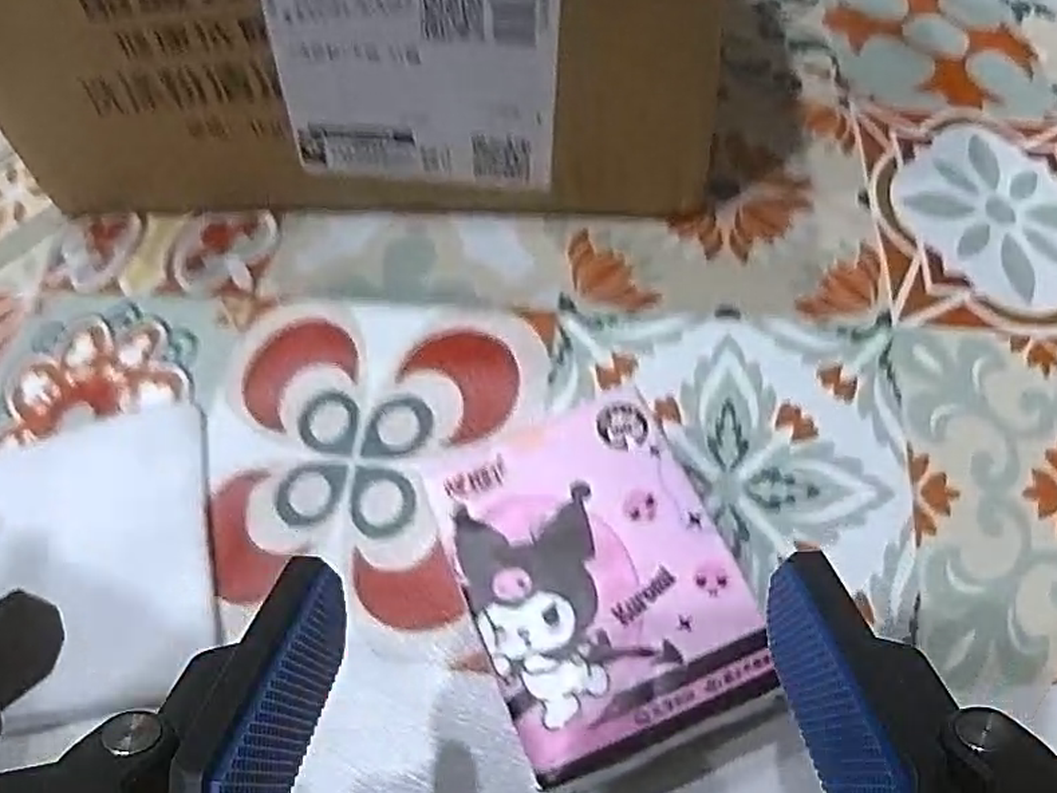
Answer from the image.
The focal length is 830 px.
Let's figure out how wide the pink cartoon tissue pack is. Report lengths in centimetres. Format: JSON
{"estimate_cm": 4.8}
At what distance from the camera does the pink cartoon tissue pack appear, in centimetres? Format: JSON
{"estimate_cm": 14.4}
